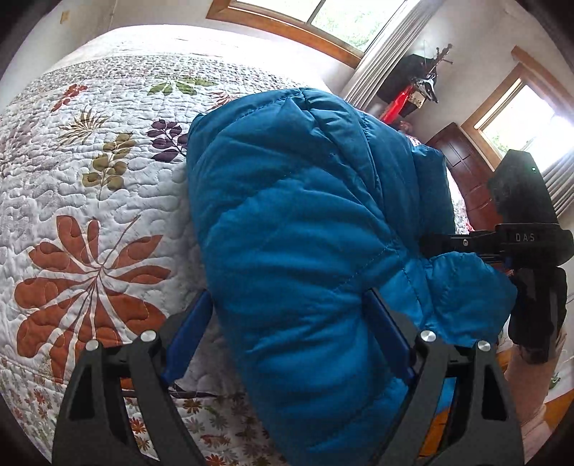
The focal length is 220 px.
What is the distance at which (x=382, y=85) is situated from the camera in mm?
1748

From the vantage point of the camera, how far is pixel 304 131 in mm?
120

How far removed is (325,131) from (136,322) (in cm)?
18.6

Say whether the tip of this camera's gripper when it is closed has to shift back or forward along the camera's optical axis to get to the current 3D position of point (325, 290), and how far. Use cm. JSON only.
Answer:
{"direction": "back", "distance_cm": 2.7}

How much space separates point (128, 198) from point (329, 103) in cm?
19.5

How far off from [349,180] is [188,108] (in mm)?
284

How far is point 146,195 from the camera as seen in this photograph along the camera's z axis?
0.587ft

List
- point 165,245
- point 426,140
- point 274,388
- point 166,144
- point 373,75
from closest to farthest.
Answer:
point 274,388 → point 165,245 → point 166,144 → point 373,75 → point 426,140

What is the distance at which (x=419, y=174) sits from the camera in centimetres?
15.7

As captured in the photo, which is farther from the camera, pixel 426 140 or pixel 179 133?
pixel 426 140

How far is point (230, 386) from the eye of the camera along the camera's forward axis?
5.10 inches

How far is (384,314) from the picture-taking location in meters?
0.09

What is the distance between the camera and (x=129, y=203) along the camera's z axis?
0.550 ft

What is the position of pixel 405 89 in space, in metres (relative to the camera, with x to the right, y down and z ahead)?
(1.225, -1.510, 1.678)

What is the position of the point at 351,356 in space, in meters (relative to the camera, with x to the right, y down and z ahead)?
(0.031, 0.059, 0.094)

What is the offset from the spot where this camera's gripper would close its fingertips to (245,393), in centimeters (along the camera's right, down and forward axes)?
(-3.1, 8.2, 0.0)

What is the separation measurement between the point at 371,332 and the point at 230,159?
0.12m

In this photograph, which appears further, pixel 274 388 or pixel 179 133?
pixel 179 133

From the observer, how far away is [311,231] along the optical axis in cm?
11.0

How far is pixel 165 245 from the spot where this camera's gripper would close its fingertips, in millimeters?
111

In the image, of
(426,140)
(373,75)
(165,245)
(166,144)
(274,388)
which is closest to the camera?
(274,388)

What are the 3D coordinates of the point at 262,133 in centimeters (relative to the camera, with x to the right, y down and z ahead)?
(-1.5, -6.0, 12.1)

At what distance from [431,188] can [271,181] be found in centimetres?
13.6

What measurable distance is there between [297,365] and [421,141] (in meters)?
2.92

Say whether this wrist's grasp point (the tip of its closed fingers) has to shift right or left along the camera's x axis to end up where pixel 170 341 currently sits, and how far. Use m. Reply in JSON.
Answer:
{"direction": "left", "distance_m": 0.046}

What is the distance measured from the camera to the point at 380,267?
0.12 m
